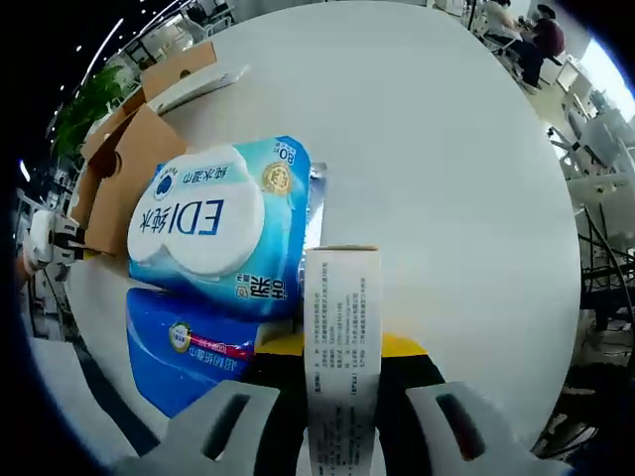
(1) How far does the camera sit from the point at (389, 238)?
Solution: 14 cm
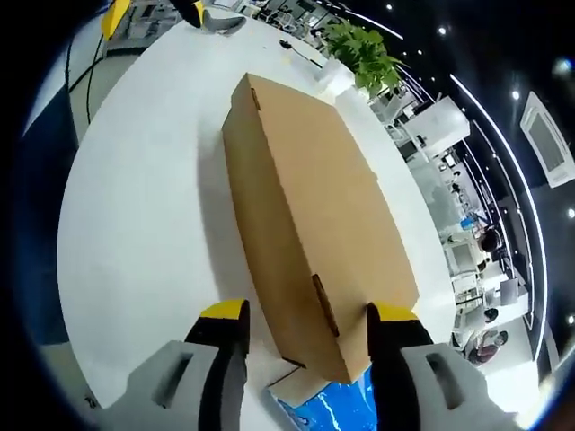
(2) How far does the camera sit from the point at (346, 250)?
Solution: 13 cm
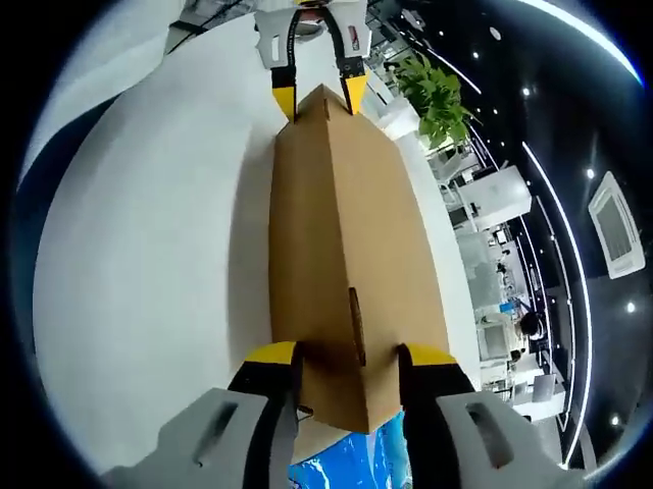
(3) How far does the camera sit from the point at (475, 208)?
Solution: 452 cm
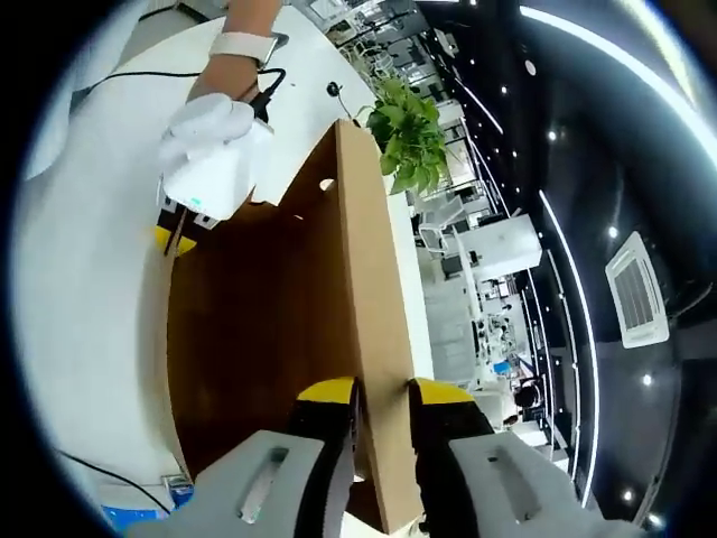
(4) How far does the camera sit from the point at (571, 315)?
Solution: 362 cm
